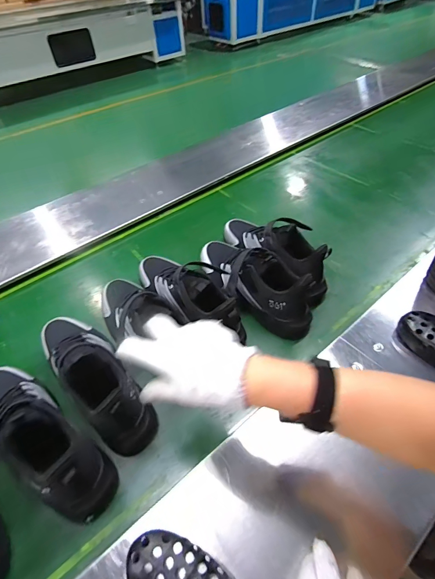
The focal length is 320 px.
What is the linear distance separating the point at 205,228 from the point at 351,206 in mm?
433

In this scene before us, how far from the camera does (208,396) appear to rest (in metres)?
0.332

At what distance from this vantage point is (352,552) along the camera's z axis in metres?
0.517

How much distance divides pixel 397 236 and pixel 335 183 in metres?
0.264

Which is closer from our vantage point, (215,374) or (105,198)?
(215,374)

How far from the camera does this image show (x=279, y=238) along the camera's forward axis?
2.090ft

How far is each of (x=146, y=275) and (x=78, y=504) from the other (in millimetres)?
399

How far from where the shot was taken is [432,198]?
3.225 ft

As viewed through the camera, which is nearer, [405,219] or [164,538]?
[164,538]

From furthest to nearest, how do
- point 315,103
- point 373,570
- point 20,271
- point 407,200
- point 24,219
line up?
point 315,103, point 407,200, point 24,219, point 20,271, point 373,570

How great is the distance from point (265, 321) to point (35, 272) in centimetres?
57.1

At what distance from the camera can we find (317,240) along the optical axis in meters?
0.797

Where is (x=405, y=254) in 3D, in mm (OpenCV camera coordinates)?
(456, -85, 786)

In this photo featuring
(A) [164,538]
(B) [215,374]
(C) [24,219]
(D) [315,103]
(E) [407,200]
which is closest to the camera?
(B) [215,374]

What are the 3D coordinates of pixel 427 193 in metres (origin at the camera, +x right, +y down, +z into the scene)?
(0.660, -0.303, 1.013)

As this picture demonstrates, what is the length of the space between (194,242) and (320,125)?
2.720 feet

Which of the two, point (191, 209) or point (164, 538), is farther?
point (191, 209)

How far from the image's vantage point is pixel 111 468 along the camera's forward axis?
1.559 feet

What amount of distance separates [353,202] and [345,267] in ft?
0.996

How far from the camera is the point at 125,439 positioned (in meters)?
0.467

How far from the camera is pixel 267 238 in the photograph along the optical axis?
66.2 centimetres

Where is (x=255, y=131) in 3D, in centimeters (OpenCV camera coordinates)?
(14.9, -61.8, 125.3)

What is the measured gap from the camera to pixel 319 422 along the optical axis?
1.073 feet
